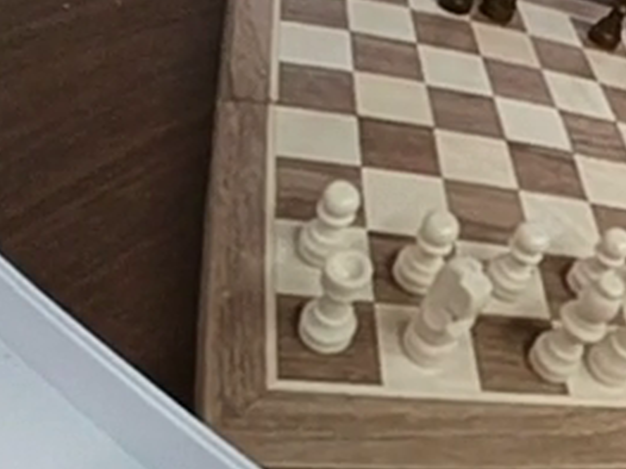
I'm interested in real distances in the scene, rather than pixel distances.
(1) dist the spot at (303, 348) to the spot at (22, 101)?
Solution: Around 0.168 m.
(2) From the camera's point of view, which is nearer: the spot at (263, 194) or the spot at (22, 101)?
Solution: Should be the spot at (263, 194).
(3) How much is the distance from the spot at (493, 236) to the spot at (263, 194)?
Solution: They're about 0.081 m apart.
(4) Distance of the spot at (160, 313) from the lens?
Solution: Approximately 0.259 m.
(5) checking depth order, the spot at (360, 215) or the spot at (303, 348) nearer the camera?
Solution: I'd say the spot at (303, 348).
